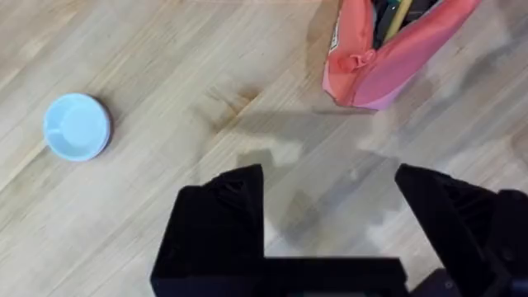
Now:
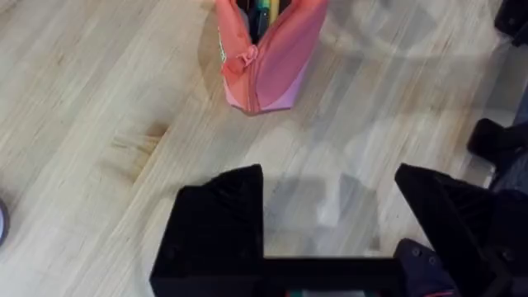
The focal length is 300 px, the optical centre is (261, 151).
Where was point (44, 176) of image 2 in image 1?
[146, 104]
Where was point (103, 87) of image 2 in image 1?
[213, 36]
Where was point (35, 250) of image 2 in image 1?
[128, 162]
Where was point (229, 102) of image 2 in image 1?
[324, 87]
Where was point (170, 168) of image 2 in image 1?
[251, 131]
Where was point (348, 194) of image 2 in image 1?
[406, 209]
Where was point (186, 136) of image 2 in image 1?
[274, 106]
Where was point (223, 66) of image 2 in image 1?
[331, 53]
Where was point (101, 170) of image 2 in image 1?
[193, 113]
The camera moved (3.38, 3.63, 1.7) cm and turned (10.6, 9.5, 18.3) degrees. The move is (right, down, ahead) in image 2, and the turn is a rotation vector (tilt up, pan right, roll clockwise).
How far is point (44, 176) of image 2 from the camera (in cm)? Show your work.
Match in image 1: (146, 104)
Lens distortion: small
Corrected for the turn = (146, 104) rotated by (-10.6, -9.5, -18.3) degrees = (84, 207)
Disparity in x = 84 - 44 = 40 px
Pixels from centre = 84 - 261 = -177 px
Depth = (focal length * move right - pixels from centre * move ahead) / disparity = (300 * 3.38 - (-177) * 1.7) / 40 = (1014 - (-300.9)) / 40 = 1314.9 / 40 = 32.9 cm
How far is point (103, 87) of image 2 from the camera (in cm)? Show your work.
Match in image 1: (213, 36)
Lens distortion: small
Corrected for the turn = (213, 36) rotated by (-10.6, -9.5, -18.3) degrees = (139, 120)
Disparity in x = 139 - 103 = 36 px
Pixels from centre = 139 - 261 = -122 px
Depth = (focal length * move right - pixels from centre * move ahead) / disparity = (300 * 3.38 - (-122) * 1.7) / 36 = (1014 - (-207.4)) / 36 = 1221.4 / 36 = 33.9 cm
